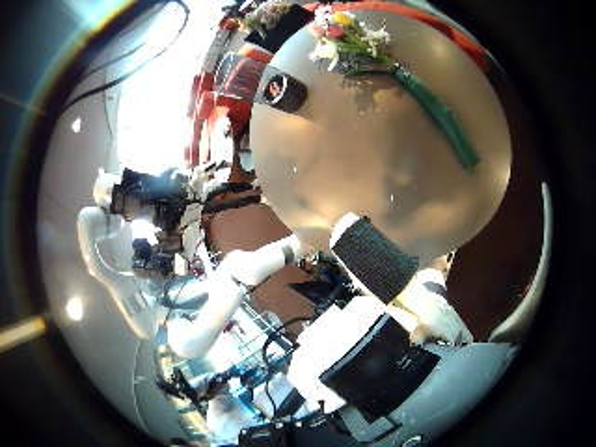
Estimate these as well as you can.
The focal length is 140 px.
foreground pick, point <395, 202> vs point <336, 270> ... point <395, 202>
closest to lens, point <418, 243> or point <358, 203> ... point <418, 243>
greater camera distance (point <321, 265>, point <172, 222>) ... point <321, 265>
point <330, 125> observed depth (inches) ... 13.2
